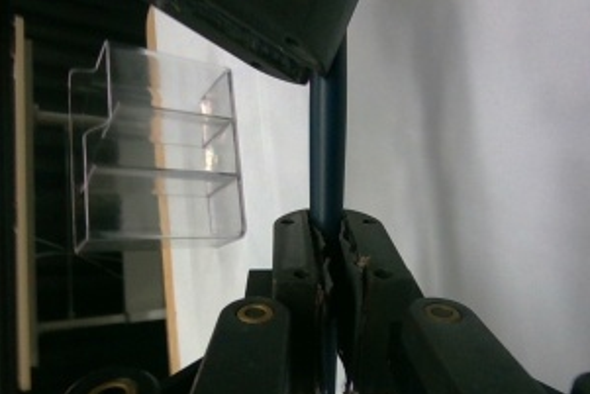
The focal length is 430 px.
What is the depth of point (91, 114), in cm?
30.0
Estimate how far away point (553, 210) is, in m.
0.128
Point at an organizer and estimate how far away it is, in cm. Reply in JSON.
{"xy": [155, 167], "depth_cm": 26.7}
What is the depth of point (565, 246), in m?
0.126
